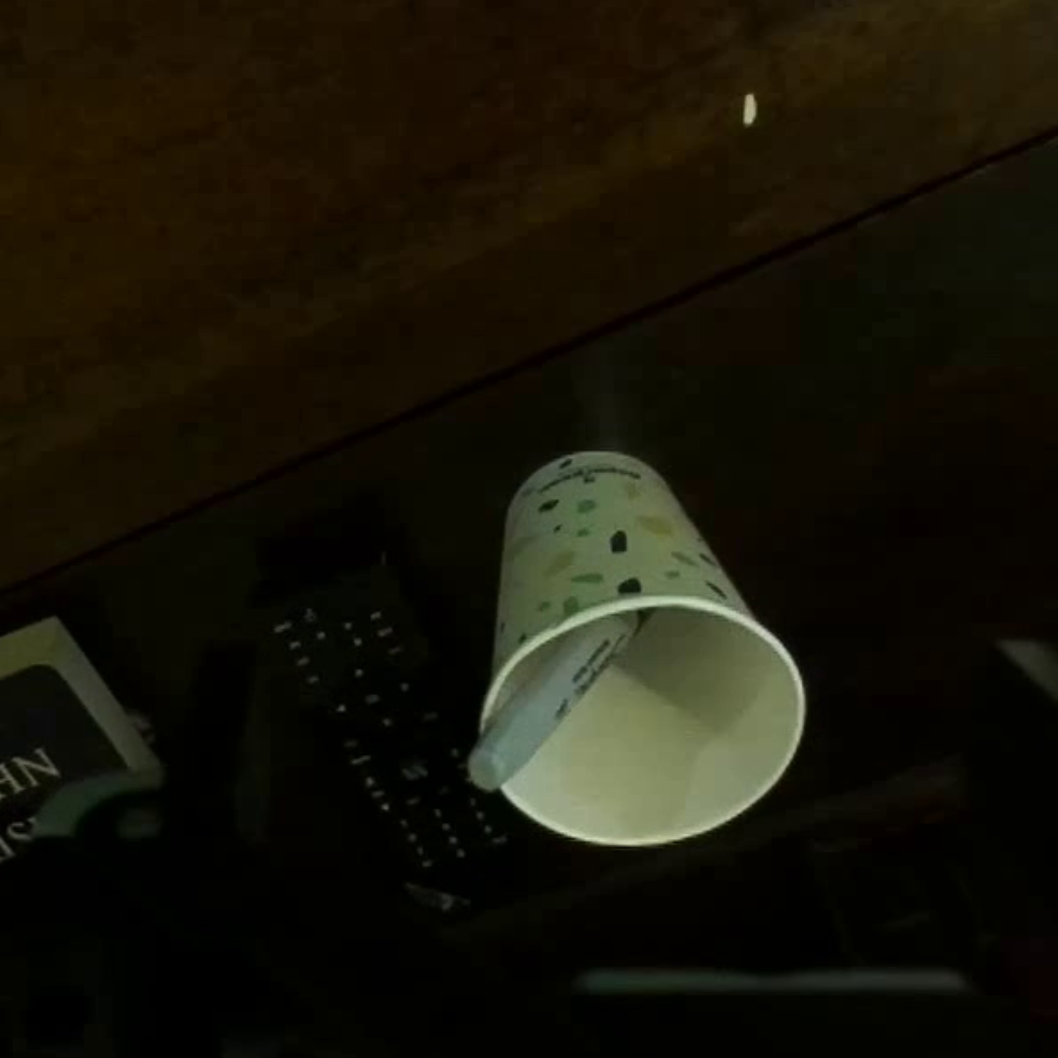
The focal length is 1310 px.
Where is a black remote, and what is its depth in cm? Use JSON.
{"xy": [380, 720], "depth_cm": 47.1}
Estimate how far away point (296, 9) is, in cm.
37.7
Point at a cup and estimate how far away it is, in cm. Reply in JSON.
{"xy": [604, 552], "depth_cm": 37.2}
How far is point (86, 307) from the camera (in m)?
0.42
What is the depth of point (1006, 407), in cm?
43.3
